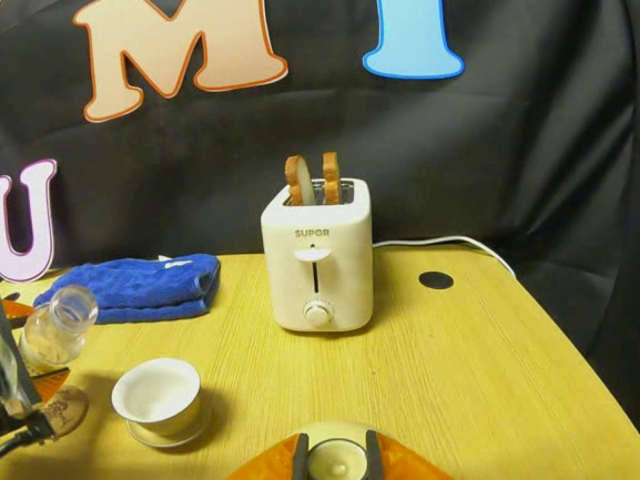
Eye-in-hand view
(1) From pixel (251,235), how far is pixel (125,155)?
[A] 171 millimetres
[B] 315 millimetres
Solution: B
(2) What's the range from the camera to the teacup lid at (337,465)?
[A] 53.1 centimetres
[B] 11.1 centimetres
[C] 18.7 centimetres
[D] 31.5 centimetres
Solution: B
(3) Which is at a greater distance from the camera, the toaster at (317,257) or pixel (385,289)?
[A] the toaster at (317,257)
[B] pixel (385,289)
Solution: B
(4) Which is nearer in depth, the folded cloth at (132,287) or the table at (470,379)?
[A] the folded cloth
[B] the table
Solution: B
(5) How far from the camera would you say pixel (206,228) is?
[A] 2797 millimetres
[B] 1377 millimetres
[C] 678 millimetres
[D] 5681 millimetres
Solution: C
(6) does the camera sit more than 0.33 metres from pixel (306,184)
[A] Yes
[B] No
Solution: A
